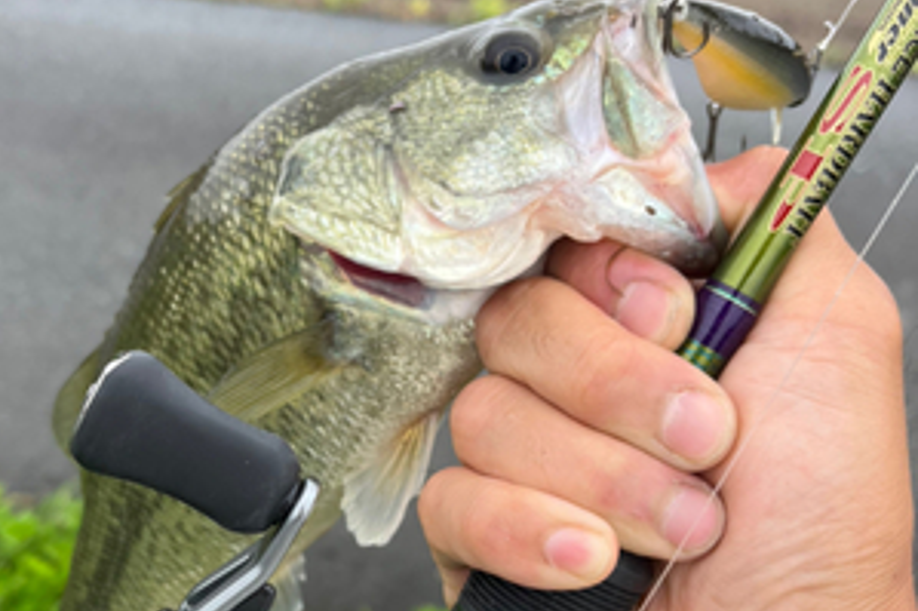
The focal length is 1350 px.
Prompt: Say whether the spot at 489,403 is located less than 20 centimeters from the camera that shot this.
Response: nope

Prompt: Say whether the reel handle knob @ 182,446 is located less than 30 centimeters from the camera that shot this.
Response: yep

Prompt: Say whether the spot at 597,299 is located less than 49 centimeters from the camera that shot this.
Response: yep

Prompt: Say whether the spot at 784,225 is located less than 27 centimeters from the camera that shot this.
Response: yep

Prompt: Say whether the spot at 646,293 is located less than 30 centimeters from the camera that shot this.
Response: yep

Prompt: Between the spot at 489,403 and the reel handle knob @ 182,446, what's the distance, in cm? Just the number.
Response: 10.5

